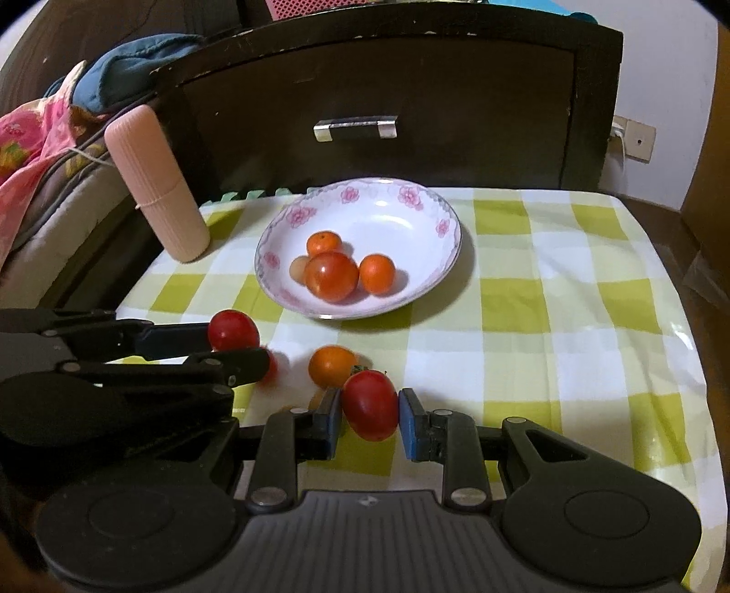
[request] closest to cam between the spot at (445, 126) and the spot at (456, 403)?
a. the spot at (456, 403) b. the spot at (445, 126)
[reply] a. the spot at (456, 403)
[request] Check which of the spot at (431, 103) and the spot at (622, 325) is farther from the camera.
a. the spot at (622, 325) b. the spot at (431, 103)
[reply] b. the spot at (431, 103)
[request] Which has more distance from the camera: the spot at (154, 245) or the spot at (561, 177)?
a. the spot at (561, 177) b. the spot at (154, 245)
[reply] b. the spot at (154, 245)
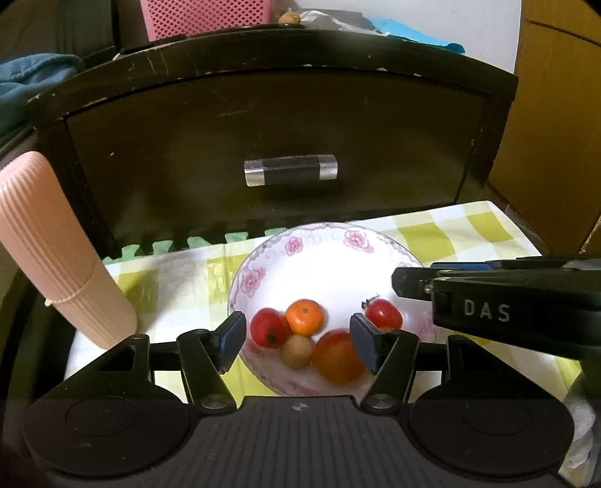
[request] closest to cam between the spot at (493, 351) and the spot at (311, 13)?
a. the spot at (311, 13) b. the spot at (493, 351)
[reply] b. the spot at (493, 351)
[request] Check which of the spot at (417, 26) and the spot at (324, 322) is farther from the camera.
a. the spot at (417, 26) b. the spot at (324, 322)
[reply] a. the spot at (417, 26)
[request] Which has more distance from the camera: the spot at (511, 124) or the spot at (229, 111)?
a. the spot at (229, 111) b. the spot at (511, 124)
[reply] b. the spot at (511, 124)
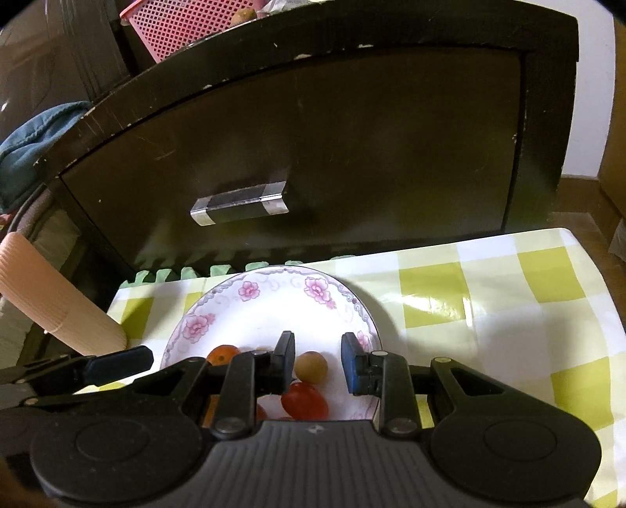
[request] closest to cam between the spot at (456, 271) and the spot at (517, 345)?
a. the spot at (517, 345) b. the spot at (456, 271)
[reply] a. the spot at (517, 345)
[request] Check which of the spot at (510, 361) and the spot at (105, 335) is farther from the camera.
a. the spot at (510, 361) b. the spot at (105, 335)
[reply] b. the spot at (105, 335)
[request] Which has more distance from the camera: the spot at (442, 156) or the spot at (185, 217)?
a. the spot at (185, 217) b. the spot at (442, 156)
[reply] a. the spot at (185, 217)
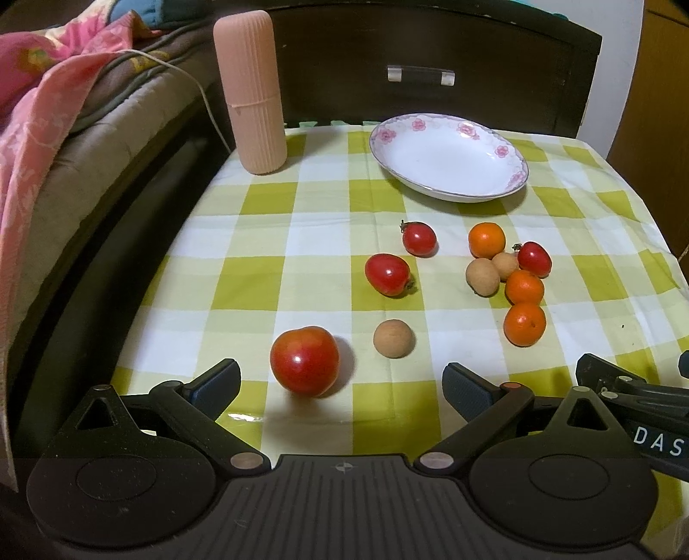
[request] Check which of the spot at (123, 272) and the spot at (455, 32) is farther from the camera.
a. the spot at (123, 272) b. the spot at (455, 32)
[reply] b. the spot at (455, 32)
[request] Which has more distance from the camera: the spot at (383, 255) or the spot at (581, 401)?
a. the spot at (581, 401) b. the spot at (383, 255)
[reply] b. the spot at (383, 255)
